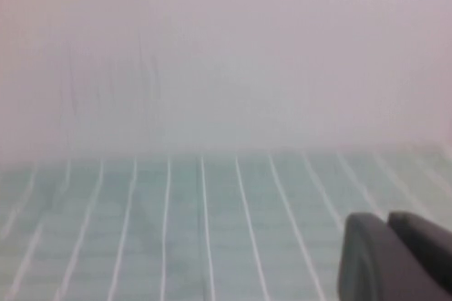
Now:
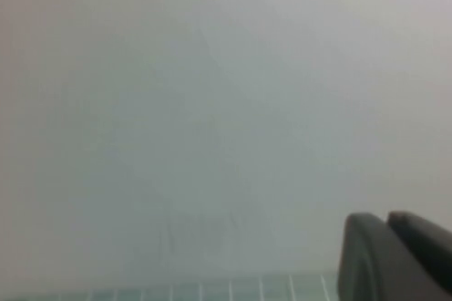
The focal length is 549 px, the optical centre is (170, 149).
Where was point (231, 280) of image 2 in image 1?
[132, 149]
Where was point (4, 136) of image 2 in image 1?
out of view
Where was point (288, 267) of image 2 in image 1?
[196, 138]
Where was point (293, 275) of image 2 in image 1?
[200, 147]
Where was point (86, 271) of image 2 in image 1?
out of view
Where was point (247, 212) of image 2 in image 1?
[157, 66]
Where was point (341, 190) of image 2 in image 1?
[260, 47]
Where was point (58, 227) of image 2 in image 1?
out of view
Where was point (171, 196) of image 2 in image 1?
[73, 39]
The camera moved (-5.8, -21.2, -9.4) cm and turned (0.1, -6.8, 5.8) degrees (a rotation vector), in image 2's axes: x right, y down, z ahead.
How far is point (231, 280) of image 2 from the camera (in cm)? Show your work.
Same point in image 1: (132, 149)
Lens distortion: small
Corrected for the turn = (132, 149) rotated by (-0.1, 6.8, -5.8) degrees = (197, 150)
Shift in y = 150 - 280 = -130 px
Pixels from centre = 150 - 149 = 1 px
Depth = (focal length * move down - pixels from centre * move ahead) / shift = (549 * (-21.2) - 1 * (-9.4)) / (-130) = (-11638.8 - (-9.4)) / (-130) = -11629.4 / (-130) = 89.5 cm
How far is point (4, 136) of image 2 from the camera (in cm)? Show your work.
Same point in image 1: out of view, so can't triangulate
Depth by eye ~ 86.5 cm
